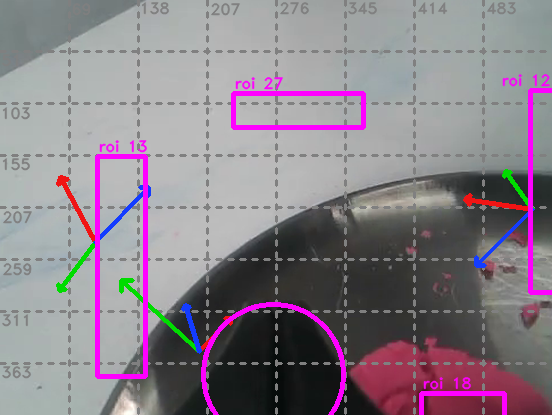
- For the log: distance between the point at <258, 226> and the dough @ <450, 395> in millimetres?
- 128 millimeters
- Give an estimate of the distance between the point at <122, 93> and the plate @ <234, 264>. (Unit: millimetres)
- 212 millimeters
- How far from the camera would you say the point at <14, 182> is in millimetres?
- 311 millimeters
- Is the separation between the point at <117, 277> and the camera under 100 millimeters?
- no
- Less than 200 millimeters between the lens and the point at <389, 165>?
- no
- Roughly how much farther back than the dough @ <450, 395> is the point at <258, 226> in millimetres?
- 111 millimeters
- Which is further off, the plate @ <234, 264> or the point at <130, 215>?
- the point at <130, 215>
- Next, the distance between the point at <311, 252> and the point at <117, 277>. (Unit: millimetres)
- 84 millimeters
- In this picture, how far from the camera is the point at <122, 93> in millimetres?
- 381 millimeters
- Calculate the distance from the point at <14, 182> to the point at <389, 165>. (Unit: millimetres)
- 205 millimeters
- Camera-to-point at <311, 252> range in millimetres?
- 228 millimeters
